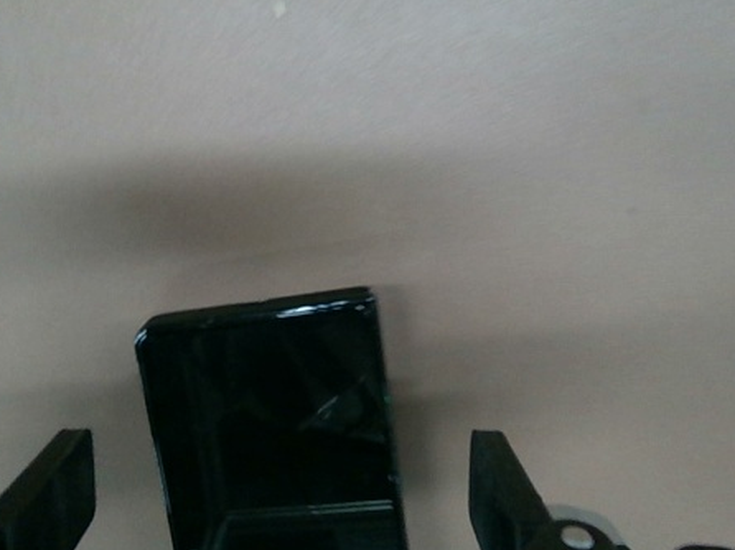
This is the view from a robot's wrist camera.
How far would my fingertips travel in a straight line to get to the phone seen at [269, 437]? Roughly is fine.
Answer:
3 centimeters, roughly.
